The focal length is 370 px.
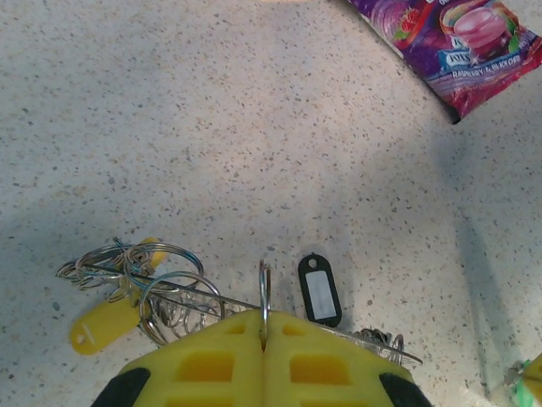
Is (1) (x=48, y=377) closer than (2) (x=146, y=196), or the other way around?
(1) (x=48, y=377)

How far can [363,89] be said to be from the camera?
305 millimetres

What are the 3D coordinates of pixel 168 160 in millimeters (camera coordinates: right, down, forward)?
(-73, -30, 256)

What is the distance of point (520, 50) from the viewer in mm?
313

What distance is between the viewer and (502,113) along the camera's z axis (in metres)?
0.32

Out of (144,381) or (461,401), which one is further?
(461,401)

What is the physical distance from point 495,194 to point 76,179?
312mm

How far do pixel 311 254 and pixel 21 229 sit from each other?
0.617 ft

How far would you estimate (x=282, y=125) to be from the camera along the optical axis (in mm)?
281

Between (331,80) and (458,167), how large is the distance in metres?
0.12

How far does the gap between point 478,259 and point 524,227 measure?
0.168 feet

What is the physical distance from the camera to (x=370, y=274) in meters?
0.25

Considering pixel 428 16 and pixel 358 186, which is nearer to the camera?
pixel 358 186

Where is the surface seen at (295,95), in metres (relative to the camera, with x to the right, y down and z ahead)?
(0.019, -0.087, 0.293)

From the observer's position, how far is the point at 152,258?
23.0 centimetres

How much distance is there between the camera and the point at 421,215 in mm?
273

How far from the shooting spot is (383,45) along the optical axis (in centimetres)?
32.6

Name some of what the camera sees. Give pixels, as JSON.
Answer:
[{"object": "thin metal ring", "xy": [264, 288]}]
